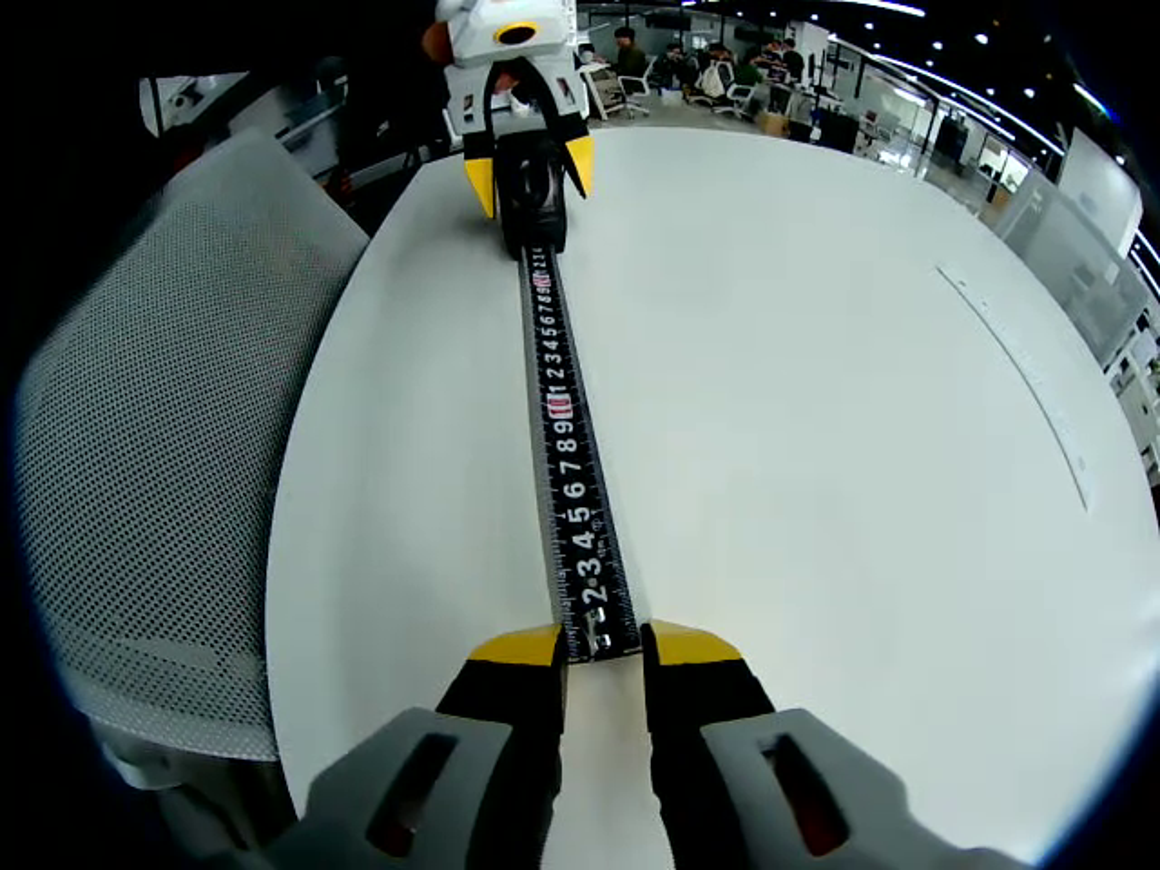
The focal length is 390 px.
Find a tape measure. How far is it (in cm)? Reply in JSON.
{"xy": [593, 606], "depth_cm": 11.7}
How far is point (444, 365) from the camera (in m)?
0.197
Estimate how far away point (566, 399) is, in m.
0.168
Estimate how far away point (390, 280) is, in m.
0.253
